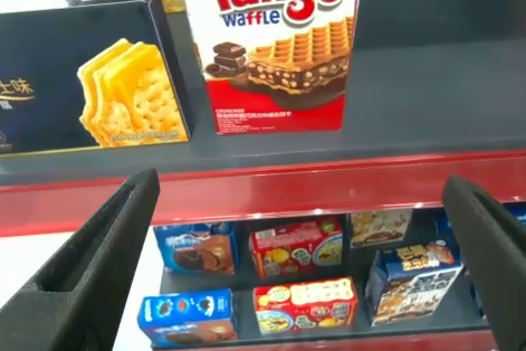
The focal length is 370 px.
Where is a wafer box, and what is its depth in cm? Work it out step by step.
Position in the image: (277, 56)
Edges: (201, 67), (348, 67)
Apparent size = 348 - 201 = 147 px
Physical size: about 9.3 cm
Distance = focal length * physical size / apparent size = 370 * 9.3 / 147 = 23.4 cm
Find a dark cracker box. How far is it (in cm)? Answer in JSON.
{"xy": [60, 77], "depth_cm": 22.6}
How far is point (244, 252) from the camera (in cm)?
62.6
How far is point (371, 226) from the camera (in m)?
0.590
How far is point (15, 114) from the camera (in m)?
0.244
